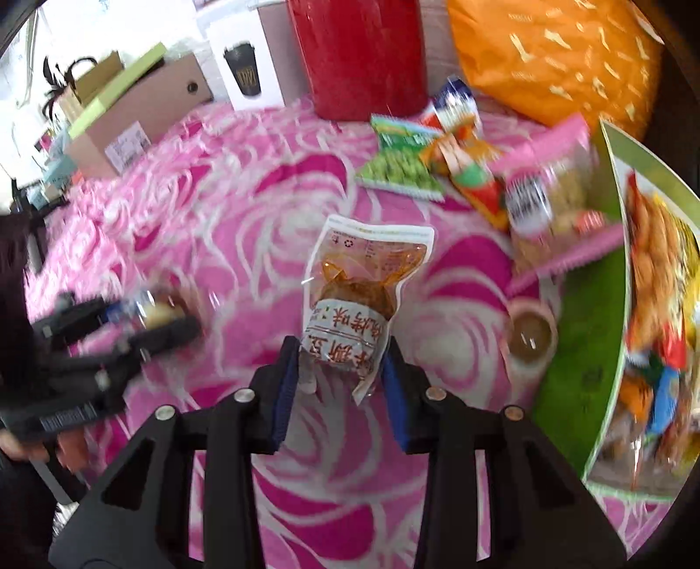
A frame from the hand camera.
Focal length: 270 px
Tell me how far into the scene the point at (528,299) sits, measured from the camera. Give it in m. 0.125 m
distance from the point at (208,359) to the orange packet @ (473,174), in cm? 19.7 cm
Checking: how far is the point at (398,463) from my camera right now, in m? 0.102 m
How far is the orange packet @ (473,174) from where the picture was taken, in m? 0.143 m
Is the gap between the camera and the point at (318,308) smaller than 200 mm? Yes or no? Yes
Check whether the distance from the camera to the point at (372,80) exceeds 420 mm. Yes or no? No
